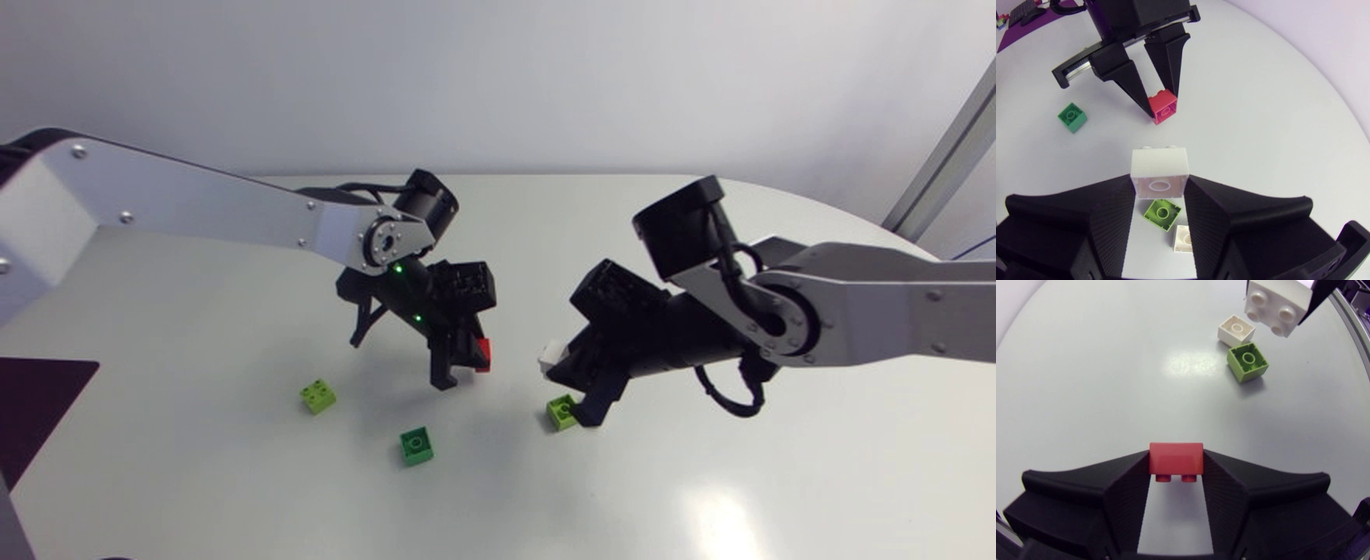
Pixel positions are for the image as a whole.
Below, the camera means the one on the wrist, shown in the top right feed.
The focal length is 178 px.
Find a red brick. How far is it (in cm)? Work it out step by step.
Location: (1163, 105)
Edges: (1152, 111), (1176, 97)
Apparent size = √((1176 - 1152)² + (111 - 97)²) = 28 px
Physical size ≈ 3.2 cm
Depth = focal length · physical size / apparent size = 178 · 3.2 / 28 = 20.3 cm
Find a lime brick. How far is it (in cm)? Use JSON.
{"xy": [1163, 214], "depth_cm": 17.9}
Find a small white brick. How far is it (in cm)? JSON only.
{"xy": [1183, 238], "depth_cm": 16.3}
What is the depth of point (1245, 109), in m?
0.274
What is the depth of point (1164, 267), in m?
0.161
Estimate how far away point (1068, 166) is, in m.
0.214
